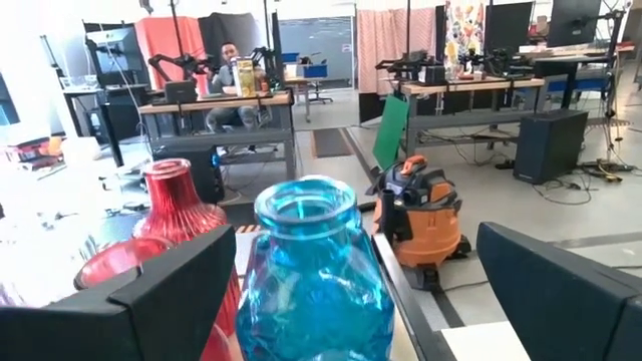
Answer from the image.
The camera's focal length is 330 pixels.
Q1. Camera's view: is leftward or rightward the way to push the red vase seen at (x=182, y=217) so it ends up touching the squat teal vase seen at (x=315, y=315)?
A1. Rightward

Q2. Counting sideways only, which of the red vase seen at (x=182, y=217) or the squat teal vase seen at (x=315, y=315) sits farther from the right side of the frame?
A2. The red vase

